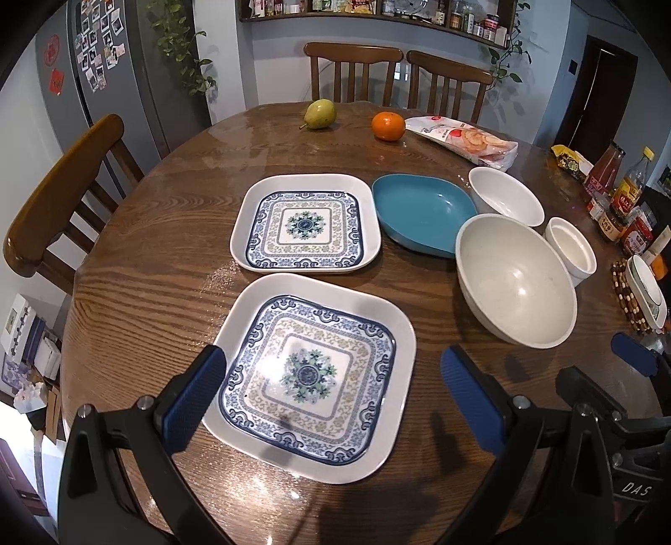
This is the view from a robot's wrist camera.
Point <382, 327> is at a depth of 213 mm.
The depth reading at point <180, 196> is 319 mm.
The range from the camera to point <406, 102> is 1098 mm.
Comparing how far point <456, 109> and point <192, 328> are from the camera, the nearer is point <192, 328>.
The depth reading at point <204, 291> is 230 mm.
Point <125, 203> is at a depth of 319 mm.
